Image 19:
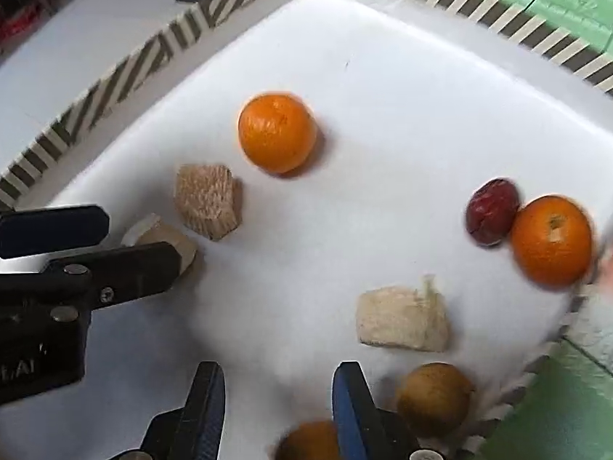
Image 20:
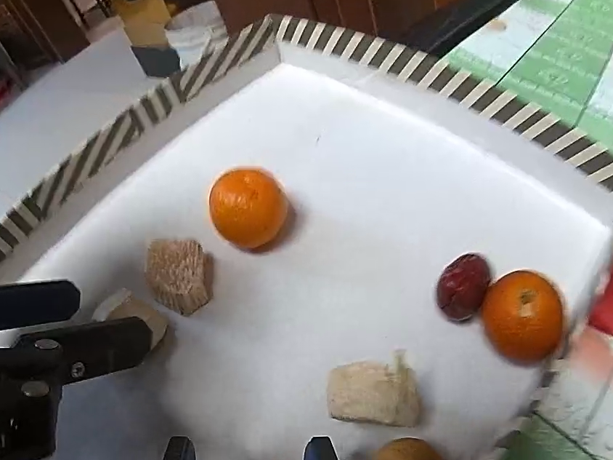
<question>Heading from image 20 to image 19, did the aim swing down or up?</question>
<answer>down</answer>
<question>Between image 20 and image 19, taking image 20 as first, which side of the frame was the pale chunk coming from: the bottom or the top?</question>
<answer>the bottom</answer>
